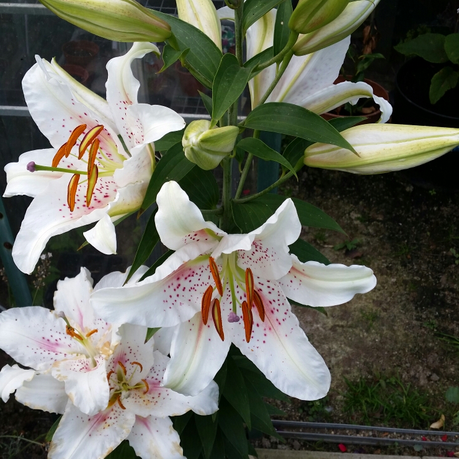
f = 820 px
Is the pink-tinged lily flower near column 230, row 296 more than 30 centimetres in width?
No
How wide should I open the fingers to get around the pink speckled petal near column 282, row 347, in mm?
About 43 millimetres
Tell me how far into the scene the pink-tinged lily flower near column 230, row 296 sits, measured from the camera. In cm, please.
About 63.2 centimetres
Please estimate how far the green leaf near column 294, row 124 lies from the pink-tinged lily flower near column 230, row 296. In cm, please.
About 14.2 centimetres
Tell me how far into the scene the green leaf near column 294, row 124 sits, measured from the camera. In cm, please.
About 58.3 centimetres
